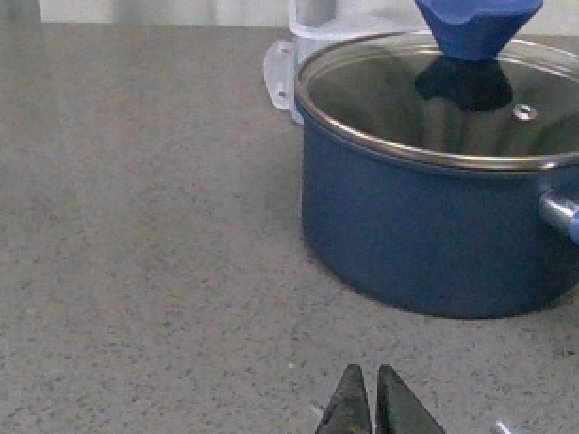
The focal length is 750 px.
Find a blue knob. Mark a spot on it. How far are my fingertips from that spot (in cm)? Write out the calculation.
Where the fingertips would meet: at (346, 385), depth ≈ 10.0 cm
Blue knob: at (472, 23), depth ≈ 34.2 cm
Forward = object depth − fingertip depth = 34.2 − 10.0 = 24.2 cm
Right of the fingertips ≈ 7.6 cm
Down from the fingertips ≈ -11.1 cm
Straight-line distance = √(forward² + right² + down²) = √(24.2² + 7.6² + (-11.1)²) = 27.7 cm
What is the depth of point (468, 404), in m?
0.316
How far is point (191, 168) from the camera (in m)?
0.496
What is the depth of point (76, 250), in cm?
41.2
